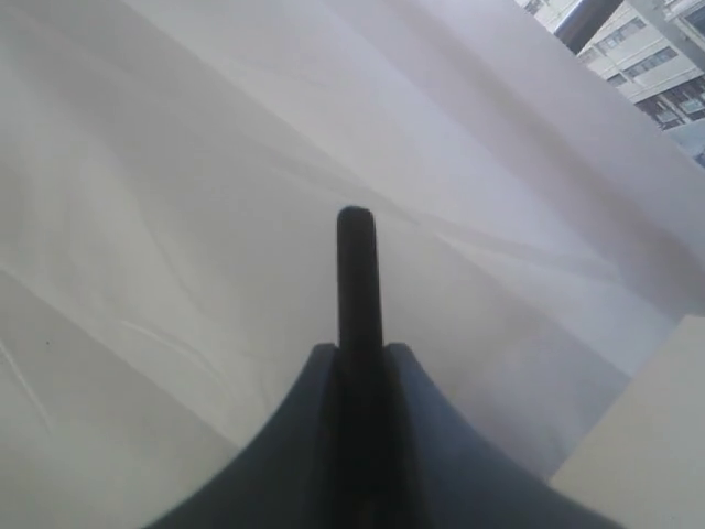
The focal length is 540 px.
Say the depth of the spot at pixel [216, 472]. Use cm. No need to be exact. Roughly 45 cm
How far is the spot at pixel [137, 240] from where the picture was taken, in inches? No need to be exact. Roughly 17 in
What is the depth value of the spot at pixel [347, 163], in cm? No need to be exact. Roughly 44 cm
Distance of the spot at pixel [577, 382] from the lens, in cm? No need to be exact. Roughly 45 cm
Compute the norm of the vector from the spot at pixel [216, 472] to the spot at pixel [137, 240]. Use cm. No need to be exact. Roughly 20 cm
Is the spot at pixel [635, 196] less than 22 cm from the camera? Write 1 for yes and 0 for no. 0
